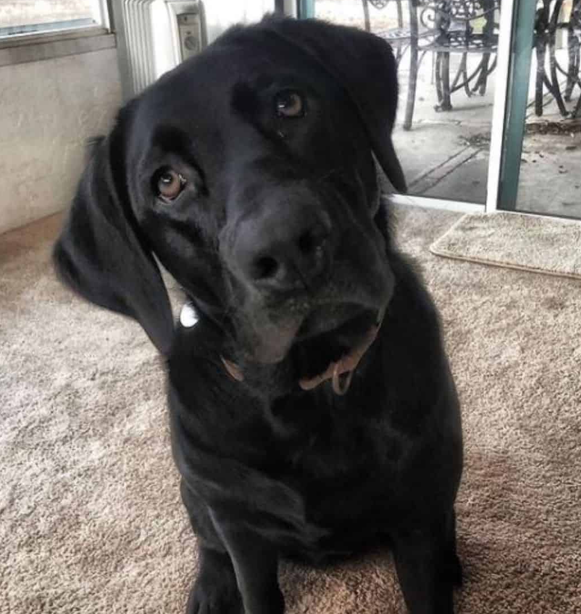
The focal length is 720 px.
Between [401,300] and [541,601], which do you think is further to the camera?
[541,601]

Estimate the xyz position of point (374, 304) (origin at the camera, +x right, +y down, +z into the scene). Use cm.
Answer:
(9, 0, 76)

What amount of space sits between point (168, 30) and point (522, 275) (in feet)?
5.19

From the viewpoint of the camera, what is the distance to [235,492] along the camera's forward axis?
2.92ft

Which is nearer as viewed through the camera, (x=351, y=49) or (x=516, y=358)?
(x=351, y=49)

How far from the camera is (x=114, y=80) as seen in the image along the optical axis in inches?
116

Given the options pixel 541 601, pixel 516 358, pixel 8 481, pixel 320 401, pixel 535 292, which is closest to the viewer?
pixel 320 401

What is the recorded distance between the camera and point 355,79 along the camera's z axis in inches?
34.4

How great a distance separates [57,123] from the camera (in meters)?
2.78

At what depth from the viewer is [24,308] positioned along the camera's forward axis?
2174 millimetres

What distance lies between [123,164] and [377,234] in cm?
31

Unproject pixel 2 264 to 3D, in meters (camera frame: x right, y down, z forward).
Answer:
(-0.97, -0.14, 2.44)

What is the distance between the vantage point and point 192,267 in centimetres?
83

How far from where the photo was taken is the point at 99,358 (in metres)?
1.89

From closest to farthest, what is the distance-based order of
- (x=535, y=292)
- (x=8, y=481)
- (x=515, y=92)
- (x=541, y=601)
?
(x=541, y=601)
(x=8, y=481)
(x=535, y=292)
(x=515, y=92)

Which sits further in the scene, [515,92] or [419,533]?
[515,92]

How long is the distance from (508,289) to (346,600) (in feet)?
3.92

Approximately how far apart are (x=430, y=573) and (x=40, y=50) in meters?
2.42

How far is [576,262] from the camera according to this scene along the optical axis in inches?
86.6

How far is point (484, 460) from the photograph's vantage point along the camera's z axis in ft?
4.67

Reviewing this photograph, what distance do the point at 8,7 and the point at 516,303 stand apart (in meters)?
2.07

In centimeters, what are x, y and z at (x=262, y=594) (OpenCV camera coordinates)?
(-4, 40, 100)

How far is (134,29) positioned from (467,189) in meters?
1.46
